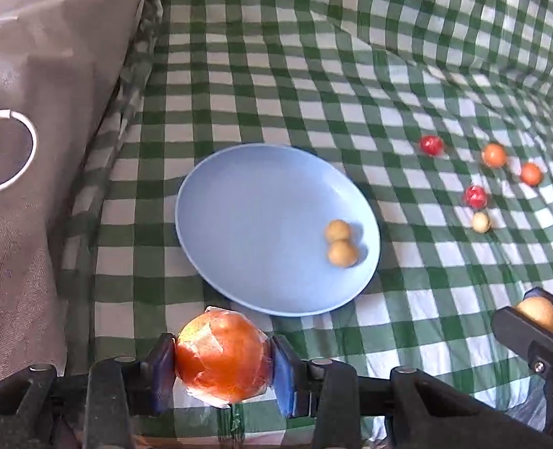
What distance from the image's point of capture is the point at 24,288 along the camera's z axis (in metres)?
0.198

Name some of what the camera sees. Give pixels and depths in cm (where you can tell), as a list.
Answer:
- white cable (35,142)
- orange fruit (222,356): 12.2 cm
- grey covered armrest (2,215): 18.9 cm
- blue plate (236,215): 37.0 cm
- green checked cloth (288,58): 56.9 cm

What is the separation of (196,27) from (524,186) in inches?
23.28

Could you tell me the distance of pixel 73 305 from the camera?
0.869ft

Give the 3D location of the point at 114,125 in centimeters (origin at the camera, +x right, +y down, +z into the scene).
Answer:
(-17.4, -11.2, 38.8)

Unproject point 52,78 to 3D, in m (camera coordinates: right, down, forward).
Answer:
(-0.183, -0.128, 0.270)

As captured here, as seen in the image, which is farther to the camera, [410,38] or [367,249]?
[410,38]

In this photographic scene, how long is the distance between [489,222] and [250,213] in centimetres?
30.3

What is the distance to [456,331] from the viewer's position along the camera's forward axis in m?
0.354

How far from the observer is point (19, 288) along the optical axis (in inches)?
7.69

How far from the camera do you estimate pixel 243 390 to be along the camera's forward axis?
0.403 ft

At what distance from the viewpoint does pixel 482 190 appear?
0.458m

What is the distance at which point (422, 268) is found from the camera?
391mm

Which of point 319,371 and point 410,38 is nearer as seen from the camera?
point 319,371

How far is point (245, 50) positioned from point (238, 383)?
54.7 centimetres

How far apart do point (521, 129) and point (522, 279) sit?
33.8 cm

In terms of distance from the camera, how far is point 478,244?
1.417 ft

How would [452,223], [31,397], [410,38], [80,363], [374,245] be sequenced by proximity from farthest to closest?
[410,38]
[452,223]
[374,245]
[80,363]
[31,397]
